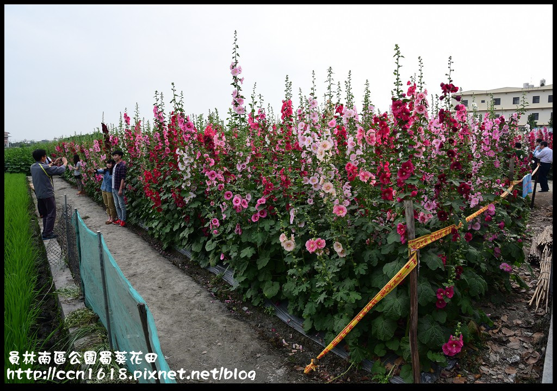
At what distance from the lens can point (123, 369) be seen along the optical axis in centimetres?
262

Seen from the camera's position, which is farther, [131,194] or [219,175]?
[131,194]

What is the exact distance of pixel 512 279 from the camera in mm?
4418

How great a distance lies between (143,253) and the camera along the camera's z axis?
617 cm

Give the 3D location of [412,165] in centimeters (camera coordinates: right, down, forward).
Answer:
(109, -25, 275)

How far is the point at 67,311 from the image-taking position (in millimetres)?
3883

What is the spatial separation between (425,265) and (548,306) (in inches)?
77.5

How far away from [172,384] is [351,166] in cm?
211

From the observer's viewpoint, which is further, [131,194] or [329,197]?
[131,194]

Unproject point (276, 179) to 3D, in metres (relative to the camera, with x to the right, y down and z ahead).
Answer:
(-0.03, -0.19, 3.92)

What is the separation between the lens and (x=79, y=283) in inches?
171

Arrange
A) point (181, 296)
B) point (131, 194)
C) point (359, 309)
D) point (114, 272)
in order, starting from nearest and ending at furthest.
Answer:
point (114, 272) → point (359, 309) → point (181, 296) → point (131, 194)

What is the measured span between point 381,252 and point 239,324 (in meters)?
1.88

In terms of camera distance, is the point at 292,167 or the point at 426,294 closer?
the point at 426,294

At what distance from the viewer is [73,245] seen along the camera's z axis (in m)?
4.61

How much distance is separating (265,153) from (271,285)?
1.65 m

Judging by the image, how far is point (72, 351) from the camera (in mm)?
3088

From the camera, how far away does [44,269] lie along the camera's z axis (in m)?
5.66

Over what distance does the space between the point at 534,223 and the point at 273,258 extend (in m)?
6.68

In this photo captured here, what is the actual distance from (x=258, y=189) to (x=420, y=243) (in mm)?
2144

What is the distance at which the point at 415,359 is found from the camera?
2.64 metres

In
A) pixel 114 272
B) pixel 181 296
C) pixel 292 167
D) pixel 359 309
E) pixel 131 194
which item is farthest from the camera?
pixel 131 194

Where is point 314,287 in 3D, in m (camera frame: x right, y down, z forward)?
(0.36, 0.91, 3.34)
